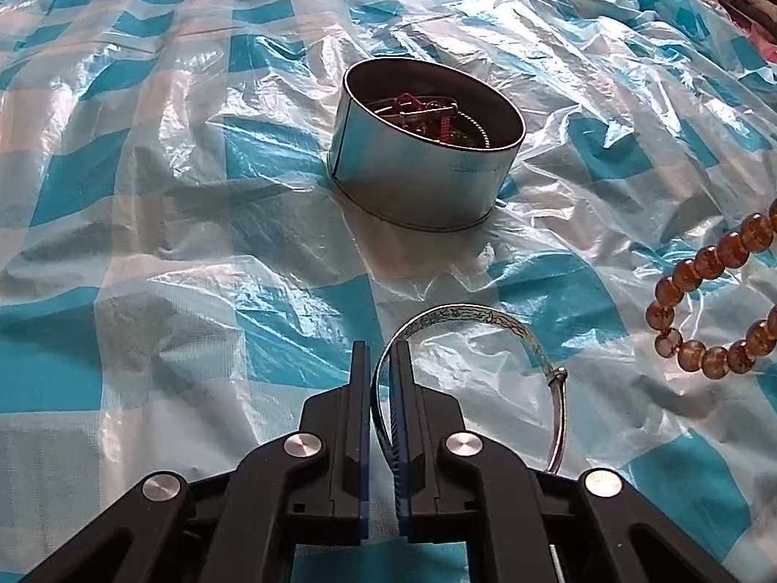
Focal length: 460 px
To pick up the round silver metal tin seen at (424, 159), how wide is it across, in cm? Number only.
9
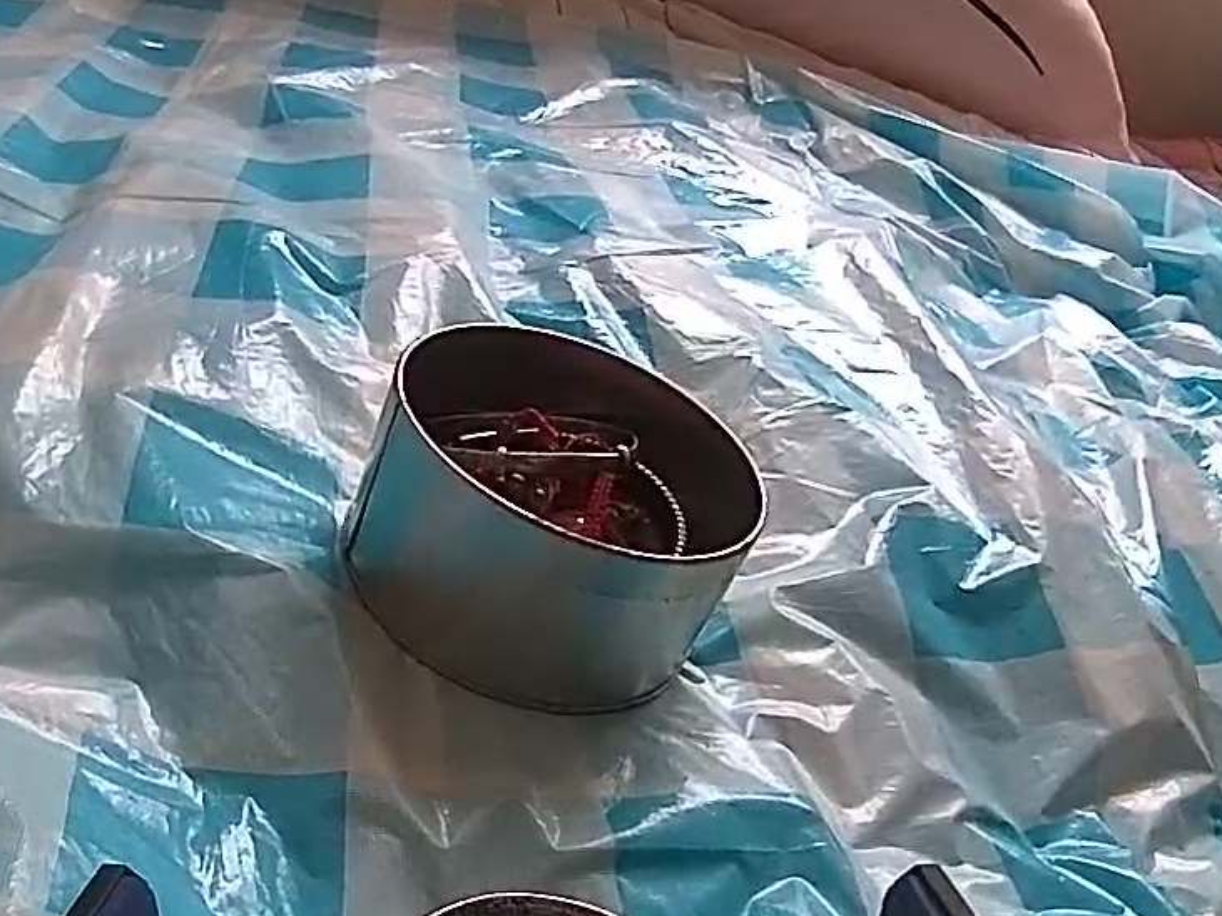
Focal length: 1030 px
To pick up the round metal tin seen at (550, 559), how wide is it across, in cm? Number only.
9
